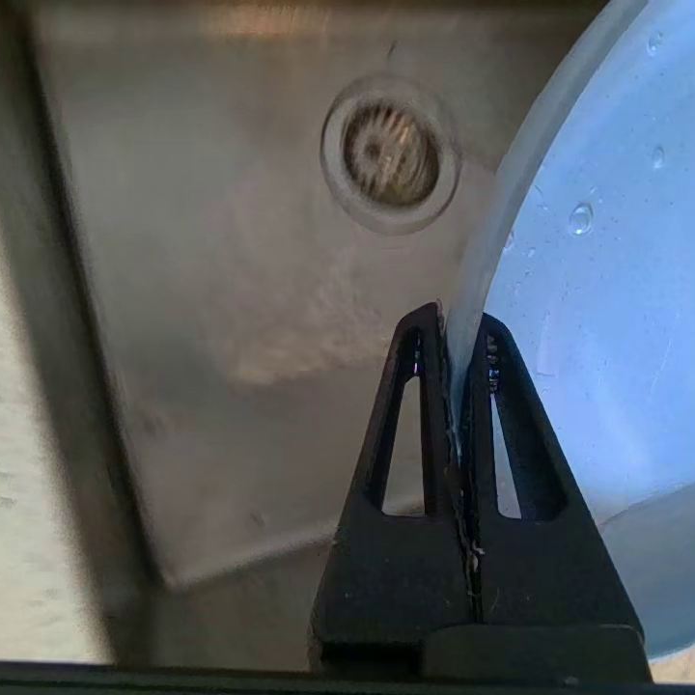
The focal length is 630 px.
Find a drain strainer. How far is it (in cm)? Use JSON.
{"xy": [387, 146], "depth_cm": 49.5}
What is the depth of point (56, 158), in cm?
39.3
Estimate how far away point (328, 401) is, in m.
0.473
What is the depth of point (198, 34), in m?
0.434
